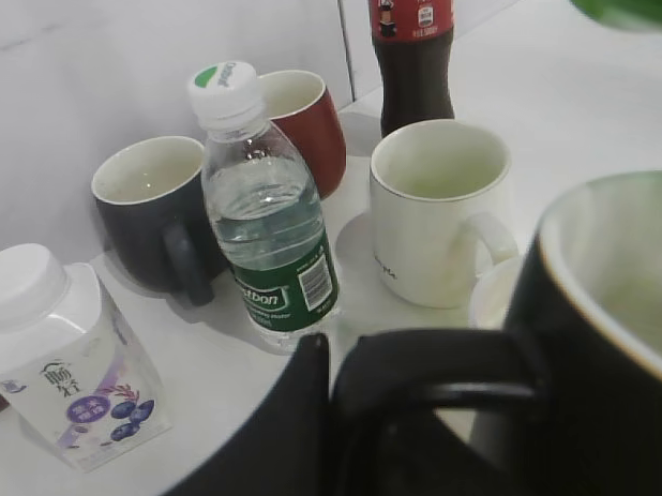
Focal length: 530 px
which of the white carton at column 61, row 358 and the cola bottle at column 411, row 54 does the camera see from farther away The cola bottle is the more distant one.
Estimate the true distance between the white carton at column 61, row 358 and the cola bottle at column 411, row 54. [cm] About 30.0cm, straight-line.
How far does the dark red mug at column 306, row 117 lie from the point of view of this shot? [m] It's 0.402m away.
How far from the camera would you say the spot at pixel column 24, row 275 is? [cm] About 23.6cm.
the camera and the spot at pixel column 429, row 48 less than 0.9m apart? Yep
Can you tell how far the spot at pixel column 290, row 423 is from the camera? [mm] Roughly 81mm from the viewpoint.
